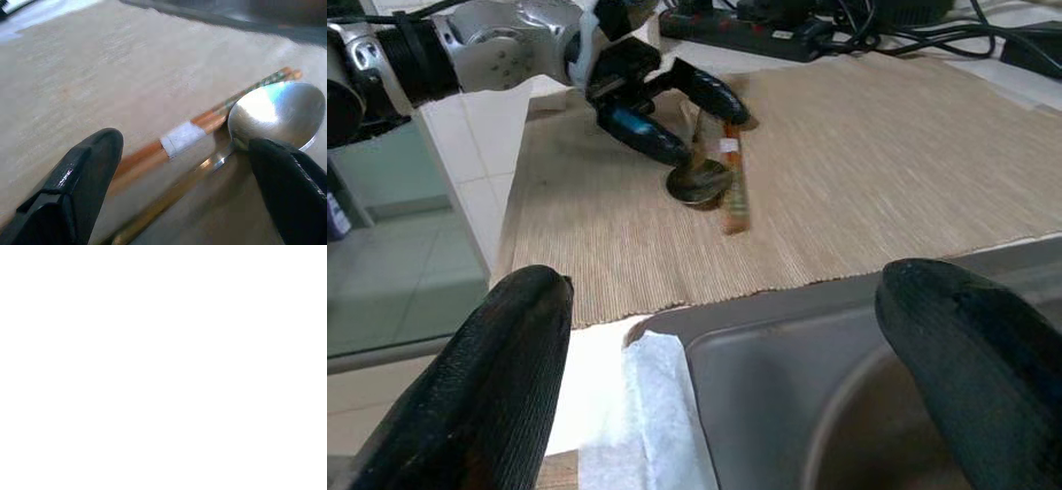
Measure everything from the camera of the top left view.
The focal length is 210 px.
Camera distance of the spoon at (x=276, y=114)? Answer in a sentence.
The camera is separated from the spoon at (x=276, y=114) by 0.118 meters.
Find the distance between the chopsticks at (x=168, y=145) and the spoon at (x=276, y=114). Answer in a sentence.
A string stretched from the chopsticks at (x=168, y=145) to the spoon at (x=276, y=114) would measure 0.065 meters.
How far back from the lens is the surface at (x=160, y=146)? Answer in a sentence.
Relative to the camera, the surface at (x=160, y=146) sits at a depth of 0.119 meters.
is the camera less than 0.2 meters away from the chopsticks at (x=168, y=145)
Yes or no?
Yes.
